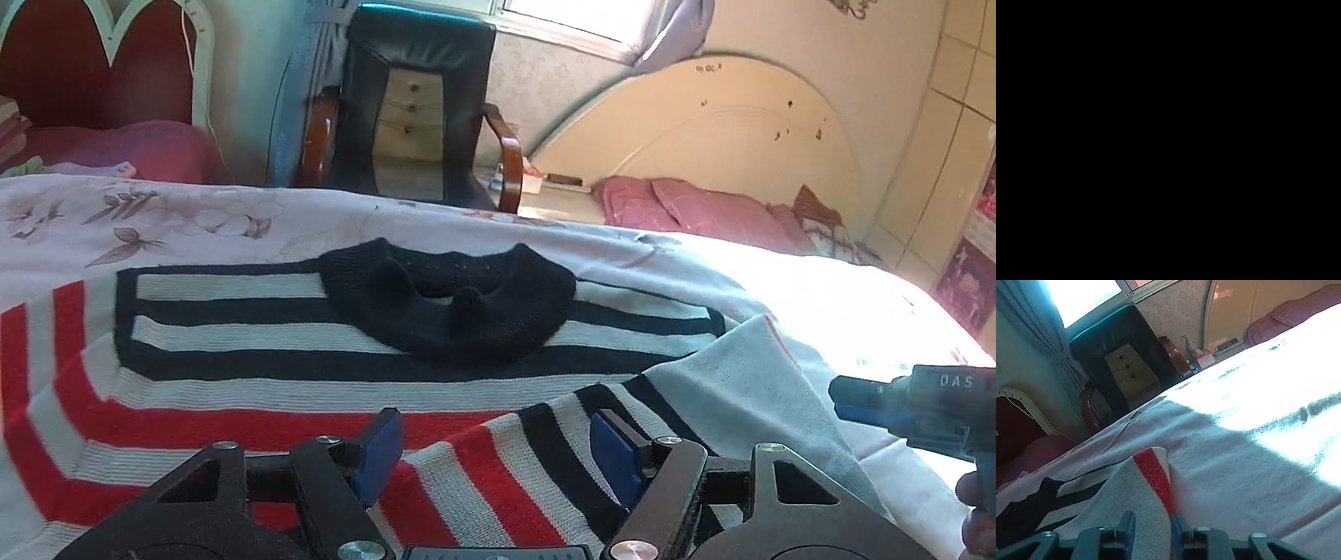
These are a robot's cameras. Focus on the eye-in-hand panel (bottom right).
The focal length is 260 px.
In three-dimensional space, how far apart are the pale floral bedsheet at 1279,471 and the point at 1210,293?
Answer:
1426 mm
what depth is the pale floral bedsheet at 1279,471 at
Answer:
175 mm
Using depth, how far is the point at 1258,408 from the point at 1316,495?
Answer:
121 mm
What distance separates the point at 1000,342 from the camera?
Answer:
1353 mm
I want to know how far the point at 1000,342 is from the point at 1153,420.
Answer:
1560 mm
